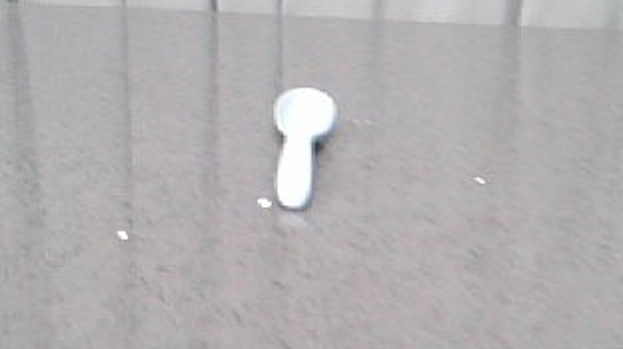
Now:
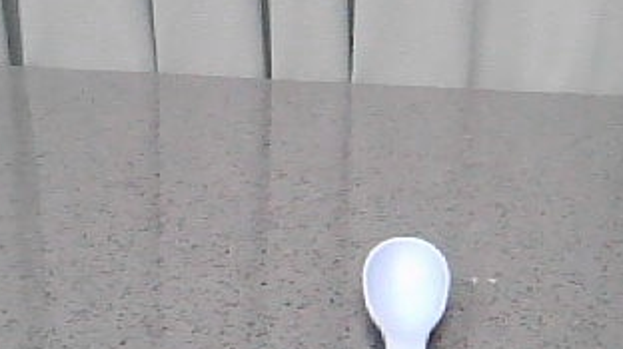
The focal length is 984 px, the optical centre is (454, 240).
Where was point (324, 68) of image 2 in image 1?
[259, 3]
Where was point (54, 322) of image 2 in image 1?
[68, 137]
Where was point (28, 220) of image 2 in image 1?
[40, 89]
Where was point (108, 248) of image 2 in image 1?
[100, 104]
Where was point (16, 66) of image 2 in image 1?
[13, 2]
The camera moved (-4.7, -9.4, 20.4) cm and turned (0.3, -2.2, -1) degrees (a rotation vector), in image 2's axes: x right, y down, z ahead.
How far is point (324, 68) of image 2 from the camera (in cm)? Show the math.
In image 1: (259, 3)
Lens distortion: small
With the camera's turn undone = (259, 3) rotated by (-0.3, 2.2, 1) degrees = (302, 7)
Parallax in y = 7 - 68 = -61 px
Pixels from centre = 7 - 240 = -233 px
Depth = (focal length * move down - pixels from centre * move ahead) / parallax = (984 * (-9.4) - (-233) * 20.4) / (-61) = (-9249.6 - (-4753.2)) / (-61) = -4496.4 / (-61) = 73.7 cm
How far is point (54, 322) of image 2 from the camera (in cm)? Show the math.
In image 1: (68, 137)
Lens distortion: small
With the camera's turn undone = (68, 137) rotated by (-0.3, 2.2, 1) degrees = (113, 137)
Parallax in y = 137 - 322 = -185 px
Pixels from centre = 137 - 240 = -103 px
Depth = (focal length * move down - pixels from centre * move ahead) / parallax = (984 * (-9.4) - (-103) * 20.4) / (-185) = (-9249.6 - (-2101.2)) / (-185) = -7148.4 / (-185) = 38.6 cm
